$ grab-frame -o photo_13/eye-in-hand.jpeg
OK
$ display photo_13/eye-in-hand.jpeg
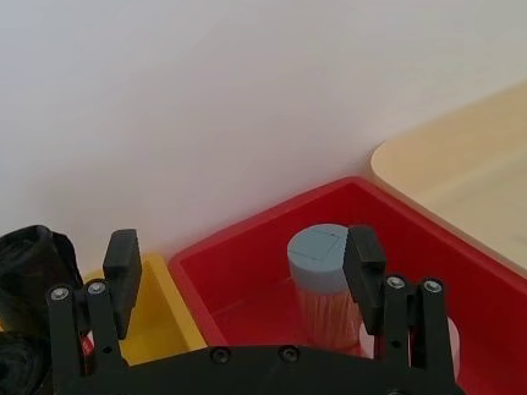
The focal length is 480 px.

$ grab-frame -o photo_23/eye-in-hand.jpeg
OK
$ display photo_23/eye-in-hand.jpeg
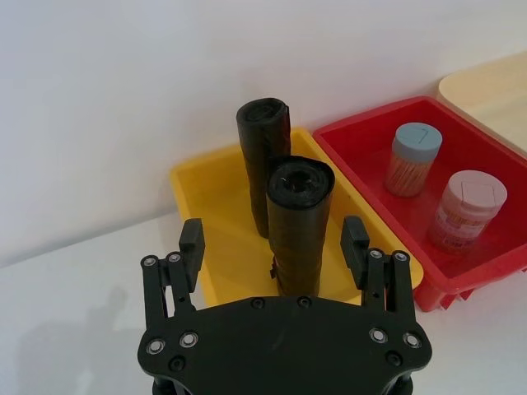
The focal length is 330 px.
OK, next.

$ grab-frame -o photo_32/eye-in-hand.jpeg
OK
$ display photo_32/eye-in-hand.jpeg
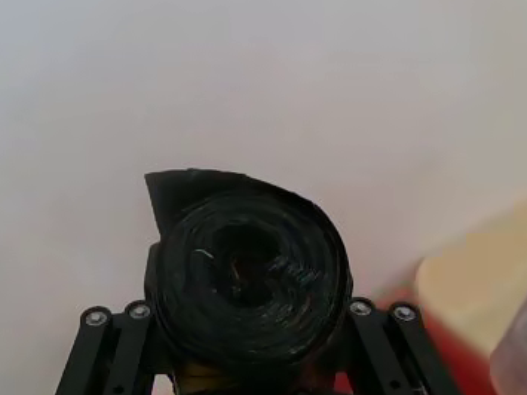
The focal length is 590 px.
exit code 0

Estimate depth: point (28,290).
~0.297 m.

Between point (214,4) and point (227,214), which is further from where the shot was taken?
Point (214,4).

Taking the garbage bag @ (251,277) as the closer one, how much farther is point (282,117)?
~0.215 m.

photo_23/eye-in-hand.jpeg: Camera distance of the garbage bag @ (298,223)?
~0.219 m.

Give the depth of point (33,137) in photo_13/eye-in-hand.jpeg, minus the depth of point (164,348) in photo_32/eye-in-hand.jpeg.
0.154 m.

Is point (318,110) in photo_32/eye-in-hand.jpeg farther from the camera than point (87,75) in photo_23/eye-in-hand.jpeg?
Yes.

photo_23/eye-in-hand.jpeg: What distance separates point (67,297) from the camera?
~0.353 m.

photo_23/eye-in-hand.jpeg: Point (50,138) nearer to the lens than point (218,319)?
No.

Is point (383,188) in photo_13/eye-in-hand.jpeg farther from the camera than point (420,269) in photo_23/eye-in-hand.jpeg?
Yes.

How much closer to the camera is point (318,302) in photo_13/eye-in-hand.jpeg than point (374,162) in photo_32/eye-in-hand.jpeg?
0.082 m.

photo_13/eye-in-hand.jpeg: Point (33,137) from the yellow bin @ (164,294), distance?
~0.141 m.

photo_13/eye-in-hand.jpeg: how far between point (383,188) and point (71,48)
~0.264 m.

